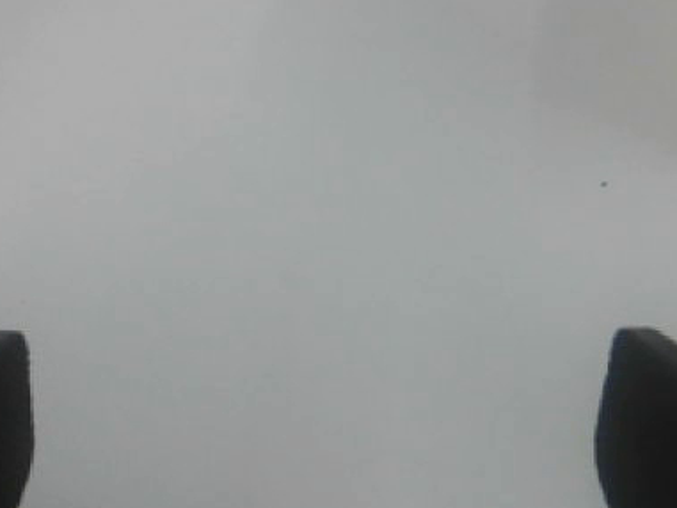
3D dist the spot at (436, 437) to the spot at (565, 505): 0.054 meters.
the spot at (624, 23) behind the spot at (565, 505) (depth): 0.158 meters.
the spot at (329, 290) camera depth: 0.412 meters.
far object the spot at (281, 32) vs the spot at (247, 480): The spot at (281, 32).
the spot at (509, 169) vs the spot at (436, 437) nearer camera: The spot at (436, 437).
